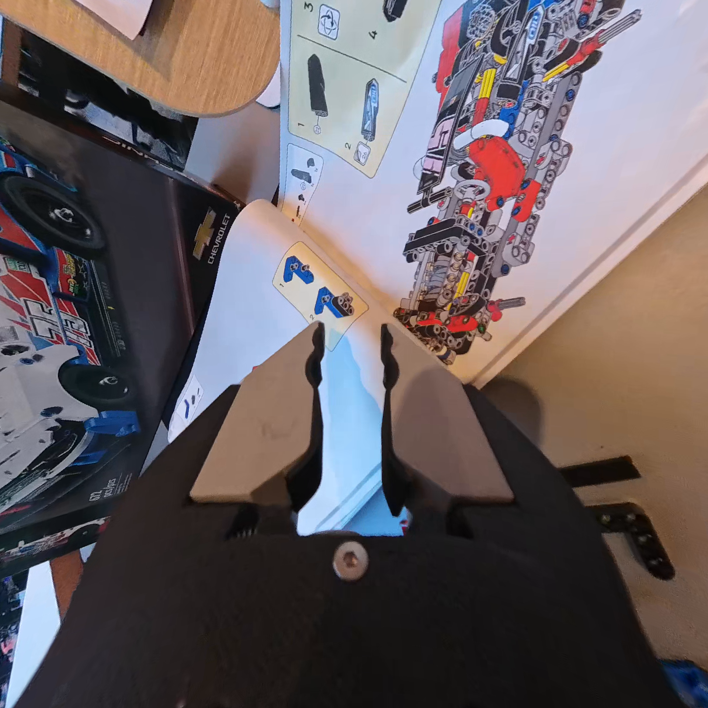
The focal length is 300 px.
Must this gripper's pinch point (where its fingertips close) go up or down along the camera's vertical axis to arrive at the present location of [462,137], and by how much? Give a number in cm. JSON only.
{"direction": "up", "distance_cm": 8.7}

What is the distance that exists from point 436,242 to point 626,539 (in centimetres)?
15.0

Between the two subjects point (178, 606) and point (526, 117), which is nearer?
point (178, 606)

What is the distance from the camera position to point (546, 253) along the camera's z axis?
0.127m

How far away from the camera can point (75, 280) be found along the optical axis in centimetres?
21.2

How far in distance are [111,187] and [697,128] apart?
289mm

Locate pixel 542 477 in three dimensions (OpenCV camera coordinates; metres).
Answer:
(0.043, 0.028, 0.067)

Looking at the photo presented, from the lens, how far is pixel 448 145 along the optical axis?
14.5 centimetres

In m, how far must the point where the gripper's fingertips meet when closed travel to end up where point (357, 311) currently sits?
0.010

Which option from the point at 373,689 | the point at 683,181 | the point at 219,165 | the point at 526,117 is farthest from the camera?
the point at 219,165

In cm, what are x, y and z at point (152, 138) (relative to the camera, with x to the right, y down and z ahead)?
(-106.0, -113.4, 156.0)

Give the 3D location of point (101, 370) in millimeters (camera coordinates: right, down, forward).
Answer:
(-224, 15, 264)

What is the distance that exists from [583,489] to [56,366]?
14.05 inches

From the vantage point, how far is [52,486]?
30.0 centimetres

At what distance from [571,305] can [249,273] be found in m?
0.186

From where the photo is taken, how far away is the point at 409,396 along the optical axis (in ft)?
0.296

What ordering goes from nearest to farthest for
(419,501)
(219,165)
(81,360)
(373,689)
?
(373,689)
(419,501)
(81,360)
(219,165)

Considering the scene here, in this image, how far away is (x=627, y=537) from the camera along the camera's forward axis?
4.56 inches

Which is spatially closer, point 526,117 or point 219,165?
point 526,117

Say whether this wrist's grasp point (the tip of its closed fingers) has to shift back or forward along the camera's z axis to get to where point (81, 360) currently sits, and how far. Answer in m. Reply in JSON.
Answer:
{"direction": "forward", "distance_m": 0.096}

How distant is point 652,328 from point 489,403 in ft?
0.267

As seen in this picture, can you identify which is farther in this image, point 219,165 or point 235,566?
point 219,165

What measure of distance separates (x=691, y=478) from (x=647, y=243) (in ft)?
0.286

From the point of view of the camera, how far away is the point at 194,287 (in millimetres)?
272

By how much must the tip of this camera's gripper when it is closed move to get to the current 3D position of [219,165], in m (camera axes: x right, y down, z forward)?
(-0.125, -0.161, 0.126)

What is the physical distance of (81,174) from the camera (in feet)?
0.595

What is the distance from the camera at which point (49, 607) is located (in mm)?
403
